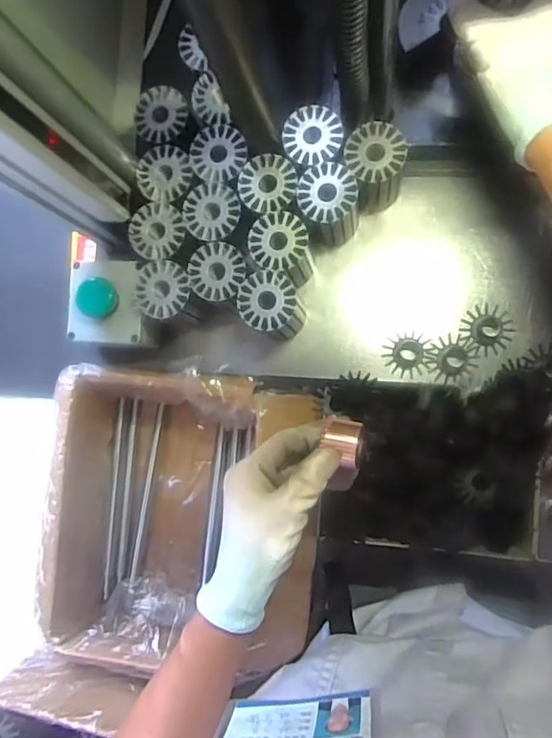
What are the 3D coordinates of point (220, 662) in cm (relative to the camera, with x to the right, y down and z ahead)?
(-4.1, 21.4, 41.9)

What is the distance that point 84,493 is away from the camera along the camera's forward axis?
0.628m

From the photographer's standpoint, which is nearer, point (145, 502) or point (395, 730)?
point (395, 730)

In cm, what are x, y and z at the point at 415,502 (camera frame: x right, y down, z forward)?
(13.7, 13.1, 56.2)

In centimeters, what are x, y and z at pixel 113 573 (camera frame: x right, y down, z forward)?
(-19.2, 24.2, 67.8)

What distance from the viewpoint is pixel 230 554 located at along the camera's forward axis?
0.422m

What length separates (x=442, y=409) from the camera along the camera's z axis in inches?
20.61

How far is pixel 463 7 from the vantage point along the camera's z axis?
41.3 centimetres

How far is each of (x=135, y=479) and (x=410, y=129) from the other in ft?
1.610

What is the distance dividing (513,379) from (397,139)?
23.8 cm

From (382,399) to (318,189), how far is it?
20.7cm

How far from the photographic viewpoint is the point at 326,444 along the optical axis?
418mm

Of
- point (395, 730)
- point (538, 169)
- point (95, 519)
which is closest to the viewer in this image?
point (395, 730)

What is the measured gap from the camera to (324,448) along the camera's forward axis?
1.366 feet

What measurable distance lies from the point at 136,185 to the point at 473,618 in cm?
50.7

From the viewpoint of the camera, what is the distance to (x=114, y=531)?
68.1 cm

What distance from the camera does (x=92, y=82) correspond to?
1.924 feet

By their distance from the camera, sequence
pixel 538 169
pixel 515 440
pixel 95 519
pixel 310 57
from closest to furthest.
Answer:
pixel 538 169 < pixel 515 440 < pixel 310 57 < pixel 95 519

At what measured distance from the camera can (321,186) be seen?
0.496 metres

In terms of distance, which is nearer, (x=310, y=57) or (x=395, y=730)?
(x=395, y=730)

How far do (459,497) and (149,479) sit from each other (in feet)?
1.175

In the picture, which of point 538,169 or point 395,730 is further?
point 538,169

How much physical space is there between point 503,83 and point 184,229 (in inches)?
10.94
